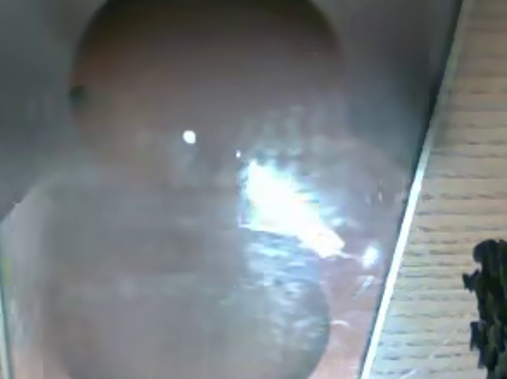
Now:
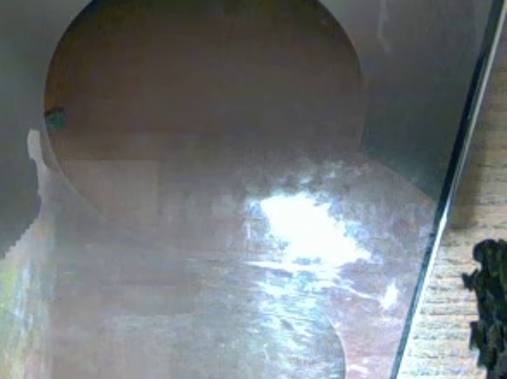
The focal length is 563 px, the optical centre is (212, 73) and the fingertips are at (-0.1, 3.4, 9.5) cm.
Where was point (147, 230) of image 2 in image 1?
[155, 195]
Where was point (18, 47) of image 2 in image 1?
[47, 31]
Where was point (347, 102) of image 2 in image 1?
[332, 86]
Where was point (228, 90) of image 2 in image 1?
[228, 74]
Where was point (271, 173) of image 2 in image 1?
[265, 145]
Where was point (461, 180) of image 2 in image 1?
[430, 156]
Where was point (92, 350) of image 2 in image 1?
[104, 307]
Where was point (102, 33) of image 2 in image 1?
[119, 24]
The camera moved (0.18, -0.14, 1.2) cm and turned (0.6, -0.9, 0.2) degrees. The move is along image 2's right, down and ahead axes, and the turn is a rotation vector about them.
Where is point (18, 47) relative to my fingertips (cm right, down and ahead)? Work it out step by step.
In image 1: (47, 31)
Lens distortion: small
Without the rotation = (47, 31) rotated by (-0.6, 0.9, -0.2) degrees = (57, 38)
Disparity in x = 57 - 18 = 39 px
Pixels from centre = 57 - 212 = -155 px
Depth = (focal length * move right - pixels from centre * move ahead) / disparity = (563 * 0.18 - (-155) * 1.2) / 39 = (101.34 - (-186)) / 39 = 287.34 / 39 = 7.4 cm
Right of the camera = (x - centre x) * depth / focal length = (18 - 212) * 7.4 / 563 = -2.5 cm
Down from the camera = (y - centre y) * depth / focal length = (47 - 73) * 7.4 / 563 = -0.3 cm
From the fingertips = (right, down, depth) - fingertips = (-2.5, -0.3, 7.4) - (-0.1, 3.4, 9.5) = (-2.4, -3.7, -2.1) cm
Between the fingers? no
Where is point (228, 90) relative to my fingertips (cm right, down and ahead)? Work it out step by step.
In image 1: (228, 74)
Lens distortion: small
Without the rotation = (228, 74) rotated by (-0.6, 0.9, -0.2) degrees = (237, 80)
Disparity in y = 80 - 90 = -10 px
Pixels from centre = 80 - 73 = 7 px
Depth = (focal length * move down - pixels from centre * move ahead) / disparity = (563 * (-0.14) - 7 * 1.2) / (-10) = (-78.82 - 8.4) / (-10) = -87.22 / (-10) = 8.7 cm
Right of the camera = (x - centre x) * depth / focal length = (228 - 212) * 8.7 / 563 = 0.2 cm
Down from the camera = (y - centre y) * depth / focal length = (90 - 73) * 8.7 / 563 = 0.3 cm
From the fingertips = (right, down, depth) - fingertips = (0.2, 0.3, 8.7) - (-0.1, 3.4, 9.5) = (0.3, -3.1, -0.8) cm
Between the fingers? no
